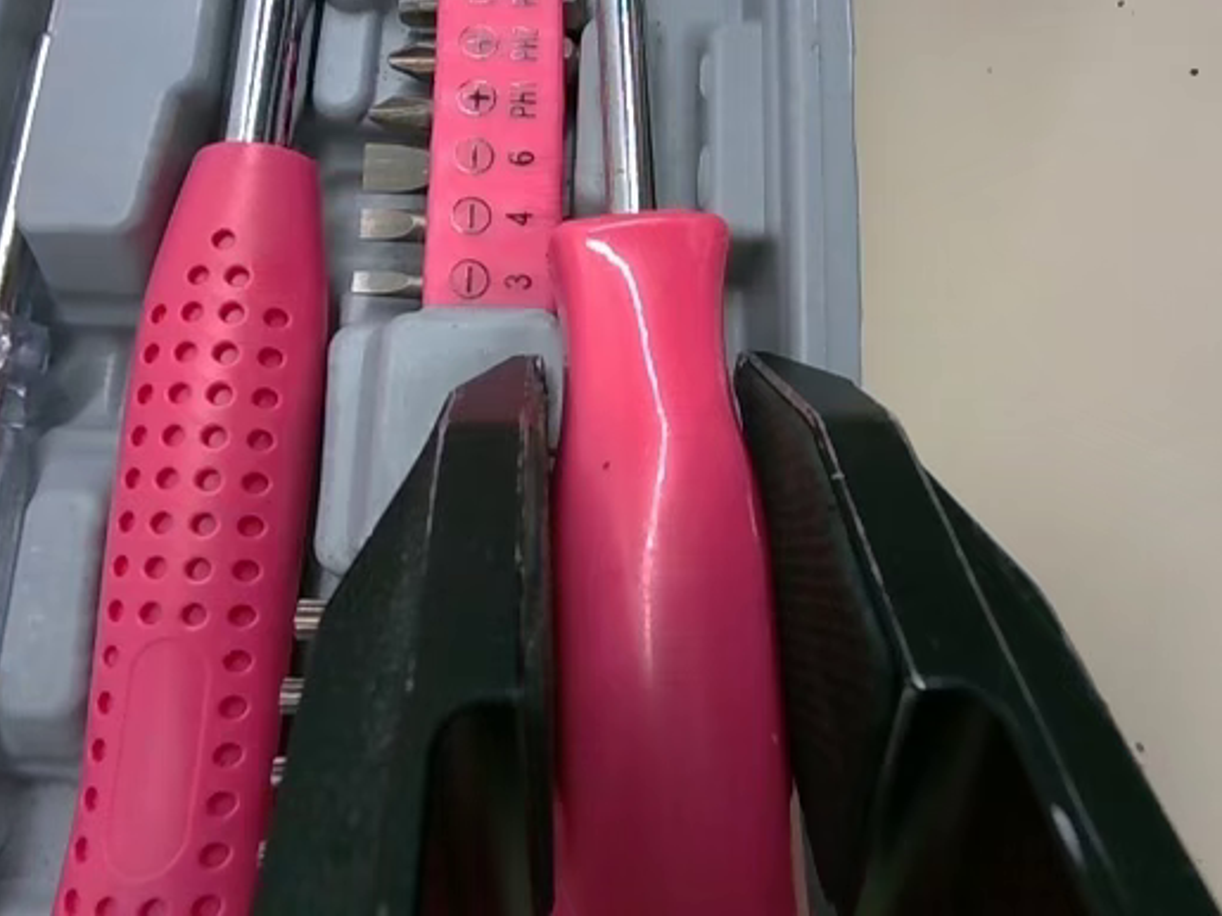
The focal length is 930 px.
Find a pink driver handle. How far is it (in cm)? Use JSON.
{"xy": [224, 399], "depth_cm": 9.4}
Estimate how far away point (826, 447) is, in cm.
7.4
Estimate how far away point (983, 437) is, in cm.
12.0
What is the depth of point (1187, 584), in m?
0.116
